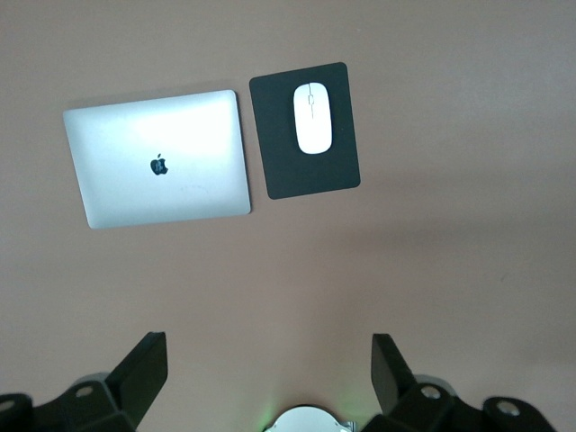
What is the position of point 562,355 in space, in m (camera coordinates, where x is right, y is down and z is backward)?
(0.527, 0.264, -0.671)

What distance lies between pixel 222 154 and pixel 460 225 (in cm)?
43.9

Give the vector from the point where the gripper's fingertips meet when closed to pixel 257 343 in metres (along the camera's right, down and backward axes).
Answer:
(-0.055, 0.182, -0.524)

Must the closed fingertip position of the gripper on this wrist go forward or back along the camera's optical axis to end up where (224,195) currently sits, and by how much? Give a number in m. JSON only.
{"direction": "forward", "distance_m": 0.452}

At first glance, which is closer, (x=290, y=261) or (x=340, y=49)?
(x=340, y=49)

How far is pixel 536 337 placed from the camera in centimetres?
66.5

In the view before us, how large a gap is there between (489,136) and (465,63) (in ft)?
0.415

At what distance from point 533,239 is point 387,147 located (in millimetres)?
317

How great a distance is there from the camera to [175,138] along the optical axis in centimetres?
59.8

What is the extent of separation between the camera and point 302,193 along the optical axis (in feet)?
2.033

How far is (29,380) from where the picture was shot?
725 mm

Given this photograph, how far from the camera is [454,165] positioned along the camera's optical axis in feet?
1.967

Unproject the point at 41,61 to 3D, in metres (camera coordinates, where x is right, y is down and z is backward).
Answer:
(-0.422, -0.268, -0.586)

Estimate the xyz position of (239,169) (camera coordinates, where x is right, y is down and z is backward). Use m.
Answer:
(-0.088, -0.087, -0.605)

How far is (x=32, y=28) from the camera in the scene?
0.576 metres

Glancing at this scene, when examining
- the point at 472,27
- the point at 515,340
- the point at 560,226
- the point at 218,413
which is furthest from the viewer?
the point at 218,413

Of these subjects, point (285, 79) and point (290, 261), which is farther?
point (290, 261)

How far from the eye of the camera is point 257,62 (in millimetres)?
575

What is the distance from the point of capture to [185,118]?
590 millimetres

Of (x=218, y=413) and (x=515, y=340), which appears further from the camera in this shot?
(x=218, y=413)

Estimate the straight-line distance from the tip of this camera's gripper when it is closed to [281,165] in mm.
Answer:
473

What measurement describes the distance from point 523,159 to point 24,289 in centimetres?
95.7

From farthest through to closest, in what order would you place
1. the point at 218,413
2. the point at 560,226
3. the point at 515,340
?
the point at 218,413
the point at 515,340
the point at 560,226

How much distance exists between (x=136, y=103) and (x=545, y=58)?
2.224 ft

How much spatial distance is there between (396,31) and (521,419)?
0.596 m

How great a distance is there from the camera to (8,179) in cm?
63.2

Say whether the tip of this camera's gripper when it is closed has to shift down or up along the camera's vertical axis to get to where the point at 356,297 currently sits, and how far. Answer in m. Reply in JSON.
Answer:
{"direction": "down", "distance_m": 0.084}
